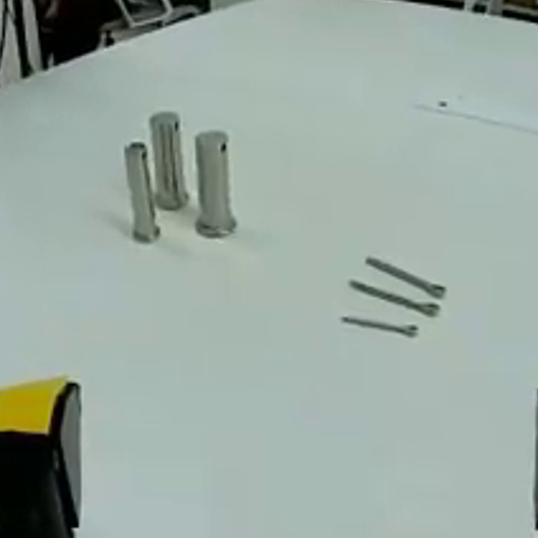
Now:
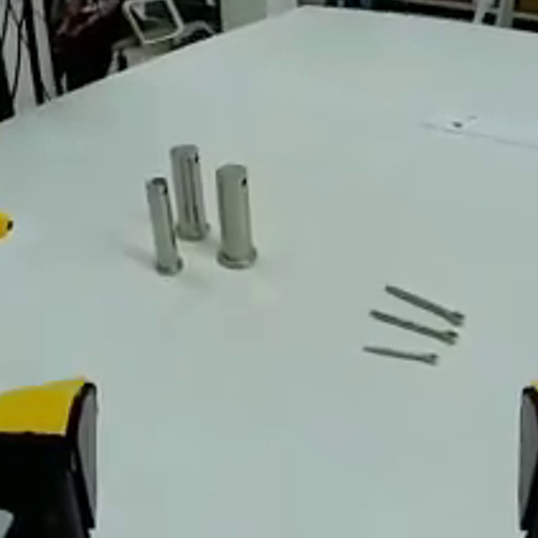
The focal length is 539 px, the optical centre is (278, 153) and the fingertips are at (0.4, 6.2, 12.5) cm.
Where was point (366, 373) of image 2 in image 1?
[347, 345]
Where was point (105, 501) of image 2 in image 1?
[87, 500]
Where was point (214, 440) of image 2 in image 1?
[192, 411]
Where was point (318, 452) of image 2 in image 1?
[296, 425]
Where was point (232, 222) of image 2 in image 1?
[211, 190]
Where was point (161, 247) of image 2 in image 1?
[139, 215]
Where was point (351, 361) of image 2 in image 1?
[331, 333]
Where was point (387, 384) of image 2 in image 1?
[369, 357]
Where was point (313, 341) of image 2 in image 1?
[292, 312]
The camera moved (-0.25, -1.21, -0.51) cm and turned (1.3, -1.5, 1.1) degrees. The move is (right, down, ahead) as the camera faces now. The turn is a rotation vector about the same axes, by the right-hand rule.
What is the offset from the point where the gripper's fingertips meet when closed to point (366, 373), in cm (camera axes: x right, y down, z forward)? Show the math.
Match in image 1: (347, 345)
Lens distortion: too large to triangulate
Estimated depth ≈ 25.7 cm
Right of the camera ≈ 4.5 cm
Down from the camera ≈ 11.2 cm
From the fingertips = (right, down, depth) − fingertips = (4.5, 11.2, 25.7) − (0.4, 6.2, 12.5) = (4.1, 5.0, 13.2) cm
Is that point where the fingertips would close? no
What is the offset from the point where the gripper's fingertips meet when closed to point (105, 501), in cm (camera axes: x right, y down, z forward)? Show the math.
Match in image 1: (87, 500)
Lens distortion: too large to triangulate
Estimated depth ≈ 18.6 cm
Right of the camera ≈ -7.4 cm
Down from the camera ≈ 14.8 cm
From the fingertips = (right, down, depth) − fingertips = (-7.4, 14.8, 18.6) − (0.4, 6.2, 12.5) = (-7.8, 8.6, 6.1) cm
Is that point where the fingertips would close? no
